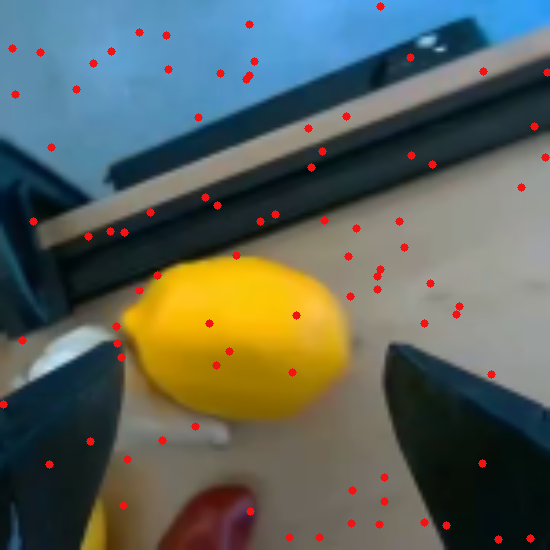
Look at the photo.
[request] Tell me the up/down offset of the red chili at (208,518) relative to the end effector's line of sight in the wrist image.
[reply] down 2.8 inches
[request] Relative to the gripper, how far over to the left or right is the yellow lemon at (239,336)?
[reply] left 0.1 inches
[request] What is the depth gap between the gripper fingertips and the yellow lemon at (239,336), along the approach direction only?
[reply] 1.3 inches
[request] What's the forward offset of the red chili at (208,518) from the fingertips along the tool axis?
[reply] 1.1 inches
